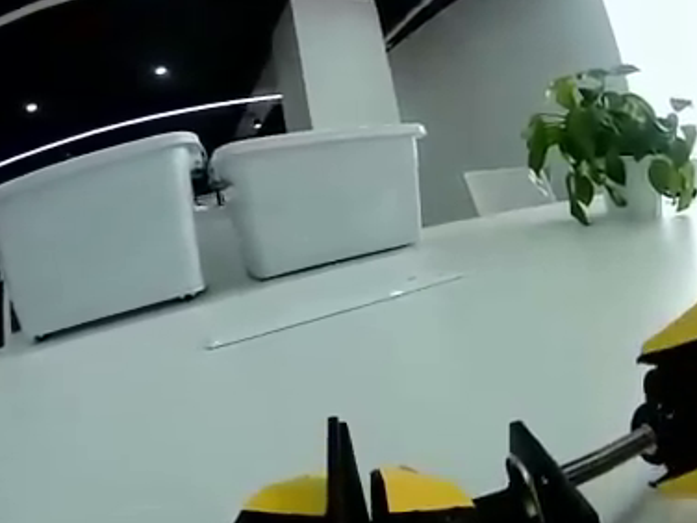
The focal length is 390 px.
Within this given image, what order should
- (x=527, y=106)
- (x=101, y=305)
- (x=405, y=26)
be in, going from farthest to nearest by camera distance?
(x=405, y=26) > (x=527, y=106) > (x=101, y=305)

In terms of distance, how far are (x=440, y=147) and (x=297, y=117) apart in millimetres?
1490

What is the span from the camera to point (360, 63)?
278.7cm

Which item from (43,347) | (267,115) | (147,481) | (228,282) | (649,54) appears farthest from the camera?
(267,115)

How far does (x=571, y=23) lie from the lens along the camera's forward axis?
193.4 cm

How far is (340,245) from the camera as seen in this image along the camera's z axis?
726 millimetres

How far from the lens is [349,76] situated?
2.763m

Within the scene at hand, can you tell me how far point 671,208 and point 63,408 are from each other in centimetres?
96.7

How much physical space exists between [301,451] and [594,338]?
192 mm

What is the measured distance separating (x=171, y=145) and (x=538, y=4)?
2807 millimetres

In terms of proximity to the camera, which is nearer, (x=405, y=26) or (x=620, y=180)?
(x=620, y=180)

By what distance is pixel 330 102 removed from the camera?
2.725m

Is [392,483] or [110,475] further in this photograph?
[110,475]

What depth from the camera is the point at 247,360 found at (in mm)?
304

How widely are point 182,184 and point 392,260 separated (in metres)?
0.371

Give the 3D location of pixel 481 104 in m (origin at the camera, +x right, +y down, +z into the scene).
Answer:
(1.114, -1.342, 3.008)

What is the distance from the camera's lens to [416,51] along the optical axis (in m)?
3.647

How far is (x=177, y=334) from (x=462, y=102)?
340.4 cm

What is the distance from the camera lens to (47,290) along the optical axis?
1.712 ft

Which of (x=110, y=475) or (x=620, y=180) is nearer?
(x=110, y=475)

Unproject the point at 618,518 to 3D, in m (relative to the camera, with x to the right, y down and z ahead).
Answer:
(0.087, 0.082, 0.083)

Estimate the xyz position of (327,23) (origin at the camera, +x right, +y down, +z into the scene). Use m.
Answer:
(-0.179, -1.880, 2.676)

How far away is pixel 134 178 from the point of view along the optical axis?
0.551 m
